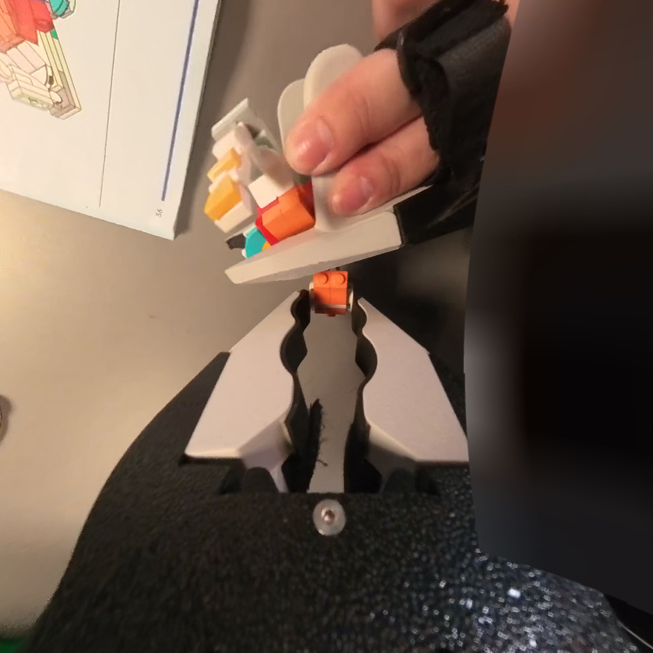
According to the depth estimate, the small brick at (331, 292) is 13 centimetres from the camera.
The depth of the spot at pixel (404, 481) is 6 centimetres.
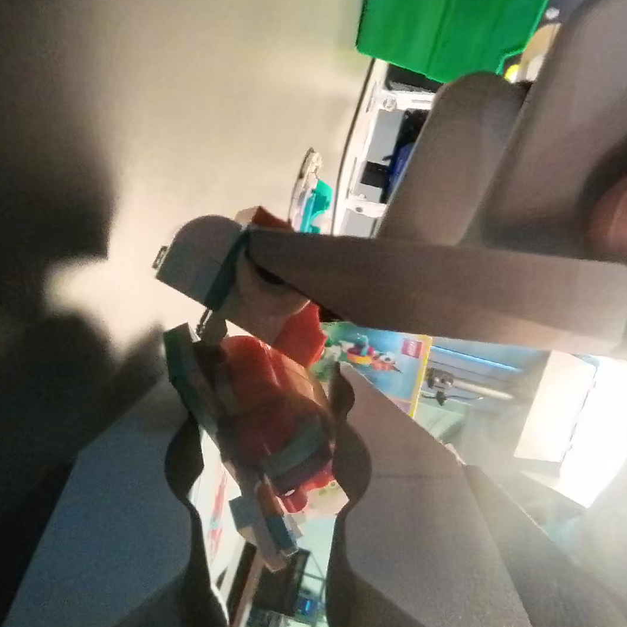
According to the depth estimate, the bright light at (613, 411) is 68 centimetres from the camera.
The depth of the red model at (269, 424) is 10 centimetres.
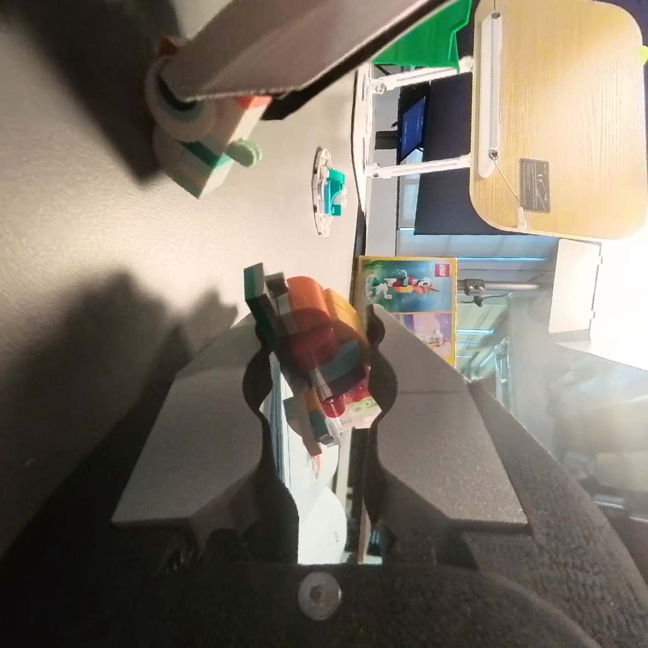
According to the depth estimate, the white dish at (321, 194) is 27 centimetres from the camera.
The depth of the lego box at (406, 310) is 51 centimetres.
